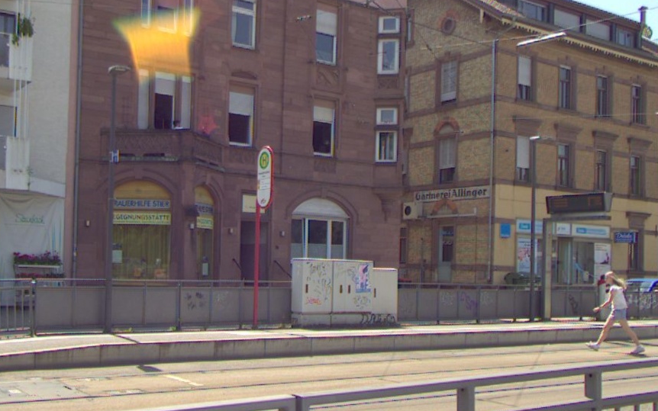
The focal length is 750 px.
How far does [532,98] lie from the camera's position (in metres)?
37.2

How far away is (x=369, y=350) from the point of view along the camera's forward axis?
13.4 m

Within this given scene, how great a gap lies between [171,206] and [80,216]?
2.88 meters

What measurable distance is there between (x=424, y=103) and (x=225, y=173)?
15.5 metres

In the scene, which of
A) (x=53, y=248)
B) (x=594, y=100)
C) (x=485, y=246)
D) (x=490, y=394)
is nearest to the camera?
(x=490, y=394)

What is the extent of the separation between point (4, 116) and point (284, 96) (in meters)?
10.4

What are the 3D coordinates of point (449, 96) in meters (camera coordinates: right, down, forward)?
(6.29, -5.56, 41.79)

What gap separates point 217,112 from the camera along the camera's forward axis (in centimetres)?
2637

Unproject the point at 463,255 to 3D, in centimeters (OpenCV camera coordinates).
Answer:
(618, 230, 3622)

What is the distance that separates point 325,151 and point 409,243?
36.6ft

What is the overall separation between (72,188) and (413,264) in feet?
66.8

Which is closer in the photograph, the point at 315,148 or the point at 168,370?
the point at 168,370

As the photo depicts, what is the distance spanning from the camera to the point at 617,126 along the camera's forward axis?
1644 inches

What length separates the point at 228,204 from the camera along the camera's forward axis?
2637 centimetres

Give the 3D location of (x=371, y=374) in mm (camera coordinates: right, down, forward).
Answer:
(571, 2245, 10477)

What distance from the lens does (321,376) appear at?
10.1m

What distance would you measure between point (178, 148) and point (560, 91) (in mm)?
27143

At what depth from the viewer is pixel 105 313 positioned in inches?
521

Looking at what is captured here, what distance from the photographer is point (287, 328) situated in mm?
13261

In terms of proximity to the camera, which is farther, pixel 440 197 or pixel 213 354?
pixel 440 197

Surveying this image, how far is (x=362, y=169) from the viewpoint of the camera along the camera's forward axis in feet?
99.9

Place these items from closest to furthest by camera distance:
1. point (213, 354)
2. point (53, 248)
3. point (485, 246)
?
1. point (213, 354)
2. point (53, 248)
3. point (485, 246)

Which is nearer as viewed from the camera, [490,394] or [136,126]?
[490,394]
